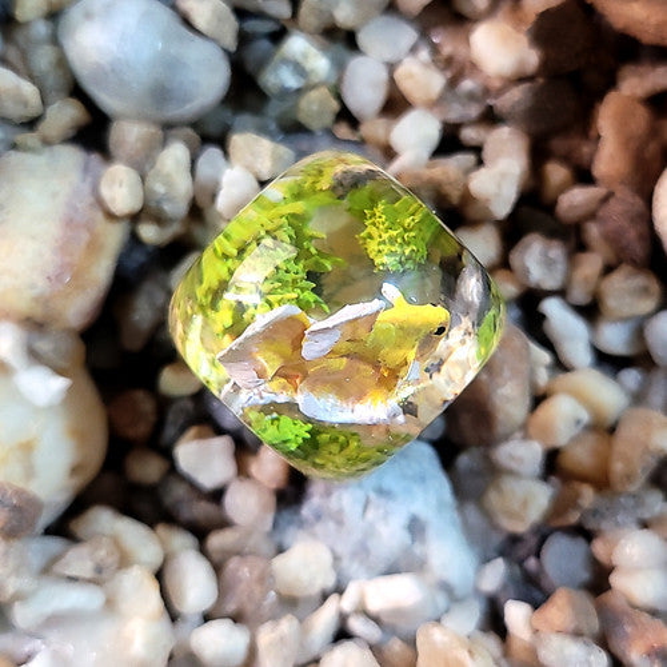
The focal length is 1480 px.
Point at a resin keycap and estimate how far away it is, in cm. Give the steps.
Position in the image: (335, 315)
Edges: (172, 310), (500, 323)
Size in pixels = √((500 − 172)² + (323 − 310)²) = 328 px
Actual size ≈ 2.1 cm
Depth = focal length × actual size / size in pixels = 1480 × 2.1 / 328 = 9.5 cm
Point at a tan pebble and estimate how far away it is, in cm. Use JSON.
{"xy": [592, 394], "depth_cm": 10.7}
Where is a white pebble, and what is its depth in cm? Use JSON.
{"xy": [502, 50], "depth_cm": 10.9}
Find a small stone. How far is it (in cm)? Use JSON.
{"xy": [170, 184], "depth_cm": 10.5}
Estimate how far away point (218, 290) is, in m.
0.097
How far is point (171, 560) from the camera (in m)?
0.102
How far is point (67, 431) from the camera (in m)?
0.101
